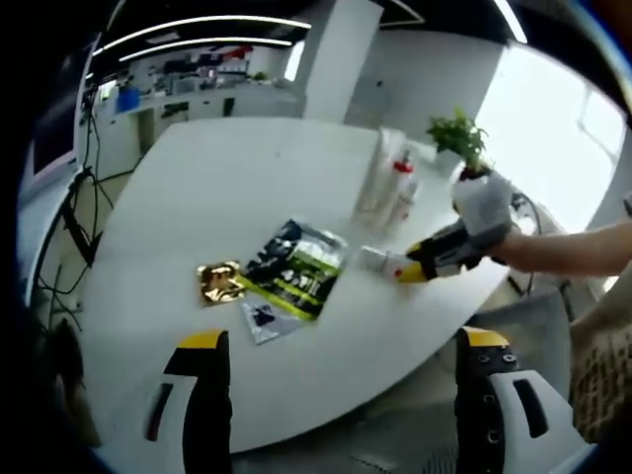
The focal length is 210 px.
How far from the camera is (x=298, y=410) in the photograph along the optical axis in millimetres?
154

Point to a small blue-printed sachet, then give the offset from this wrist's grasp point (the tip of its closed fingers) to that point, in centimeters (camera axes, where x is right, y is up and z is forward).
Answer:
(259, 318), offset (-8.6, -3.5, 9.0)

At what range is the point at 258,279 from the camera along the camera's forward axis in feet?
0.822

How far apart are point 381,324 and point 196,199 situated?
1.252ft

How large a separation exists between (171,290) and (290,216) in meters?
0.233

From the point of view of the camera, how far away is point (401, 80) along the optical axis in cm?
222.4

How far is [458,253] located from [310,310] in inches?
7.90

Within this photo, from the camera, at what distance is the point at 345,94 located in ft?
7.881

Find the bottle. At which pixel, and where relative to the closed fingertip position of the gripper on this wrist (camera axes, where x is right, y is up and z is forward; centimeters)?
(400, 190), offset (11.9, 14.8, 24.0)

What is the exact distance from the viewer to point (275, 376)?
174mm

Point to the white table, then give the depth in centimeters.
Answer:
(188, 197), 32.5 centimeters

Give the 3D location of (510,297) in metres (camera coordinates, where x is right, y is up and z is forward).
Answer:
(1.717, -0.542, 1.503)

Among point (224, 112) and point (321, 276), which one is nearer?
point (321, 276)

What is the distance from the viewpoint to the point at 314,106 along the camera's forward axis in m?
2.347

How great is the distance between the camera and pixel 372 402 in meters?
0.179

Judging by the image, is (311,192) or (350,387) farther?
(311,192)

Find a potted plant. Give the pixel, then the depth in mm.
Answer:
(456, 132), 835 mm

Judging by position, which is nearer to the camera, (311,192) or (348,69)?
(311,192)

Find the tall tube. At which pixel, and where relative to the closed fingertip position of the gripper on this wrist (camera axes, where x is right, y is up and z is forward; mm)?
[377,173], offset (69, 164, 200)

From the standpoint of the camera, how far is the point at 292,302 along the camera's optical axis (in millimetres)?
242

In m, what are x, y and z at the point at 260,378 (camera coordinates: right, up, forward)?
(-0.077, -0.135, 0.167)

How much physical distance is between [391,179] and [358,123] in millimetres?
3277
